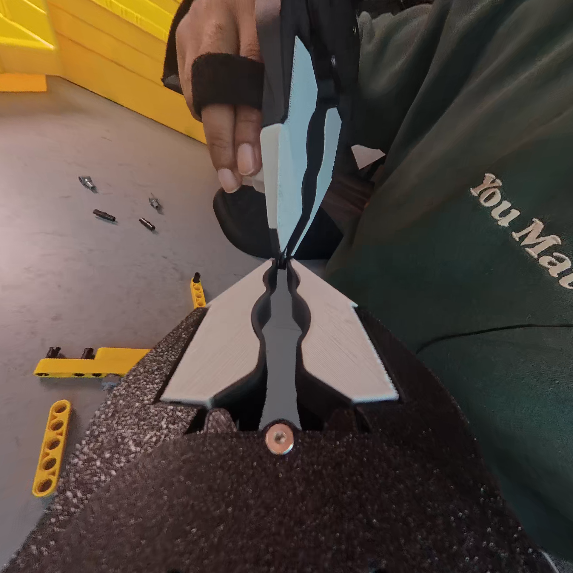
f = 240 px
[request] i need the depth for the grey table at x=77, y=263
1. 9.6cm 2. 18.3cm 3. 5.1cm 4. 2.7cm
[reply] 2
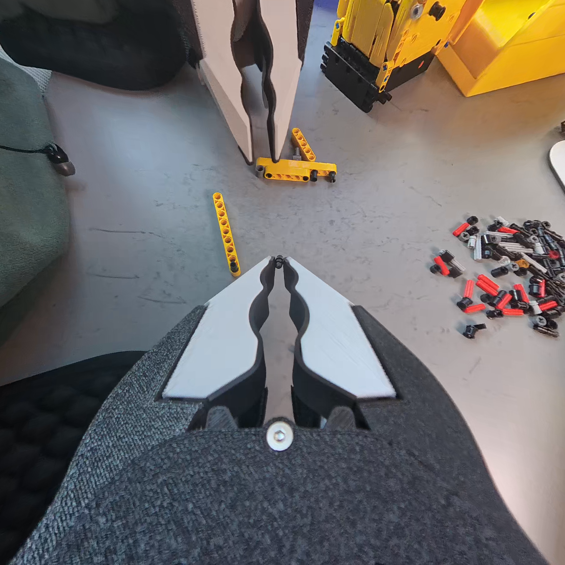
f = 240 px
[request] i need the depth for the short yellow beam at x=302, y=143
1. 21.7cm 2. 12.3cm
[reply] 1
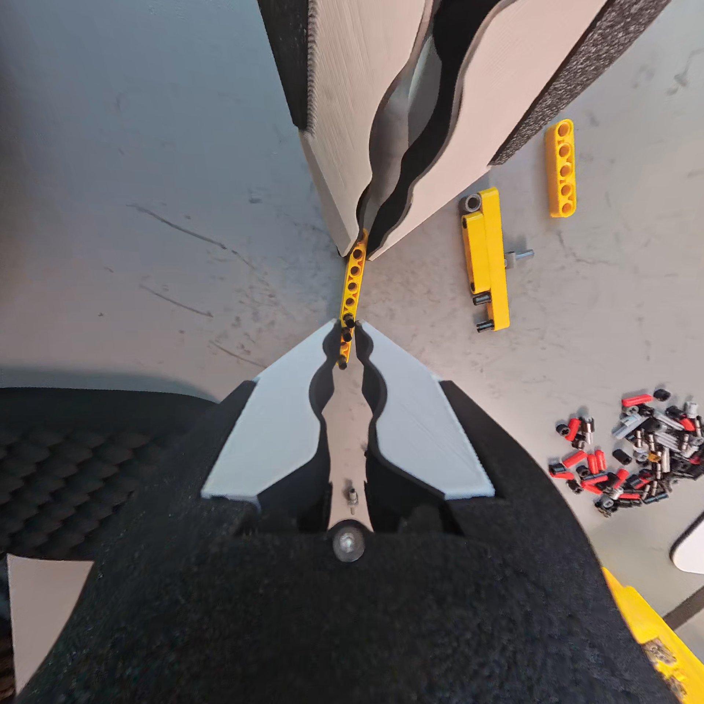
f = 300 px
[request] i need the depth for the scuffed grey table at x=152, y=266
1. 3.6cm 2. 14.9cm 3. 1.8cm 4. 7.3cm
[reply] 2
